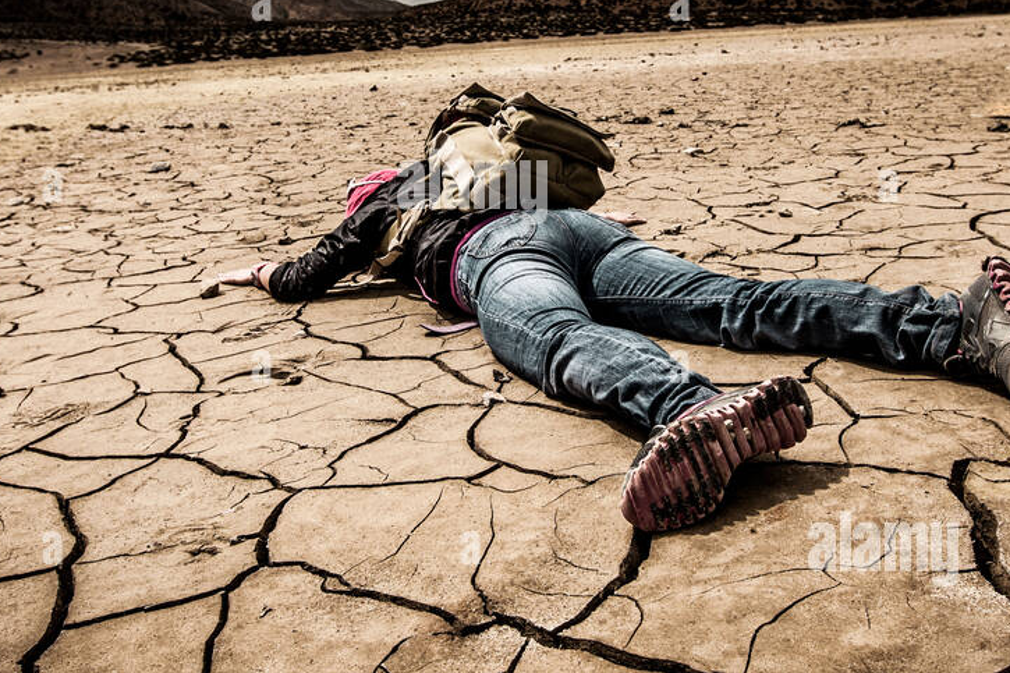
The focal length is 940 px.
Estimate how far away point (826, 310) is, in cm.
140.2
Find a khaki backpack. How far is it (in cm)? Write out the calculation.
Position in the image: (503, 160)
Opposite edges: (386, 231), (606, 135)
Apparent span = √((606 - 386)² + (231 - 135)²) = 240 px
True span ≈ 42.7 cm
Depth = focal length × true span / apparent span = 940 × 42.7 / 240 = 167.2 cm
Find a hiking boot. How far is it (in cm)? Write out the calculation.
Position in the image: (709, 450)
Opposite edges: (623, 514), (804, 388)
Apparent span = √((804 - 623)² + (514 - 388)²) = 221 px
True span ≈ 25.5 cm
Depth = focal length × true span / apparent span = 940 × 25.5 / 221 = 108.5 cm
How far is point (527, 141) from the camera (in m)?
1.649
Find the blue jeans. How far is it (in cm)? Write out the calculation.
Position in the image: (642, 286)
Opposite edges: (454, 286), (954, 340)
Apparent span = √((954 - 454)² + (340 - 286)²) = 503 px
True span ≈ 75.7 cm
Depth = focal length × true span / apparent span = 940 × 75.7 / 503 = 141.5 cm
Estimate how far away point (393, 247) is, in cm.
174.7
